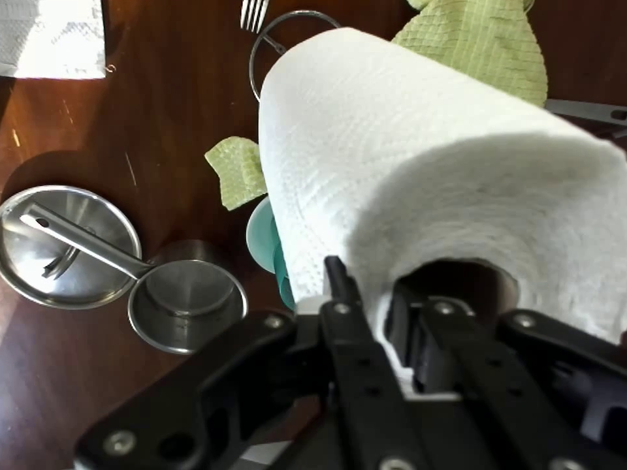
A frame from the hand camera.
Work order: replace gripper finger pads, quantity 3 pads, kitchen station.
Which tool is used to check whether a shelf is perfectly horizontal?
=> A spirit level
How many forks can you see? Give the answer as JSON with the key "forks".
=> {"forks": 1}
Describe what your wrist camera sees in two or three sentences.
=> A large white roll of paper towel fills much of the view, with my black gripper at its near end. Beneath it is a dark reddish-brown wooden surface with metal cookware on the left. Light green cloth, something teal and the tines of a fork can also be seen around the roll.
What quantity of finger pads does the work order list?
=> 3 pads
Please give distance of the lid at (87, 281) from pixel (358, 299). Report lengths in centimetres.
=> 59cm
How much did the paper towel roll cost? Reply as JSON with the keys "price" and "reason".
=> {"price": null, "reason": "The photo doesn't show what it cost, so I can't tell."}
